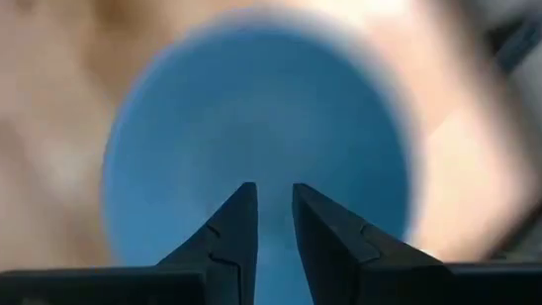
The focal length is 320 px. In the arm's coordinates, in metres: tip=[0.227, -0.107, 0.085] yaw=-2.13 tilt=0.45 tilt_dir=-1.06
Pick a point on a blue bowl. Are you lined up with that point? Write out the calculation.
Blue bowl: pixel (245, 132)
Where the gripper would land: (234, 176)
Gap right in the picture: about 0.006 m
Gap up in the picture: about 0.028 m
Picture right, in the arm's axes = (cos(yaw), sin(yaw)) = (cos(-2.13), sin(-2.13)) = (-0.531, -0.848)
Picture up, in the arm's axes = (-sin(yaw), cos(yaw)) = (0.848, -0.531)
Move = gap right * picture right + gap up * picture up = 0.006 * (-0.531, -0.848) + 0.028 * (0.848, -0.531) = (0.021, -0.020) m
Target = tip + move = (0.227, -0.107) + (0.021, -0.020) = (0.248, -0.127) m
Length of the move = sqrt(0.021^2 + (-0.020)^2) = 0.029 m
Lined up (within 0.02 m)? 0.029 >= 0.02, so no
